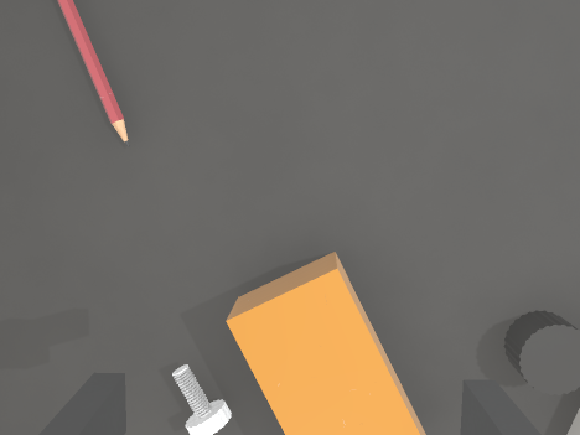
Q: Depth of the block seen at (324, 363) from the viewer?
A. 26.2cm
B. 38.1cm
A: A. 26.2cm
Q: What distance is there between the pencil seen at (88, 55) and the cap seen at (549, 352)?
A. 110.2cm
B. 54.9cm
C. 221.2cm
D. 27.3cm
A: D. 27.3cm
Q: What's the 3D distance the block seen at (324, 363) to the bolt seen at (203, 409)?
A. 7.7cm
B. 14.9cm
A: A. 7.7cm
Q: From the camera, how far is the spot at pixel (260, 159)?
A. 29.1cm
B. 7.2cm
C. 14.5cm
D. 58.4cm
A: A. 29.1cm
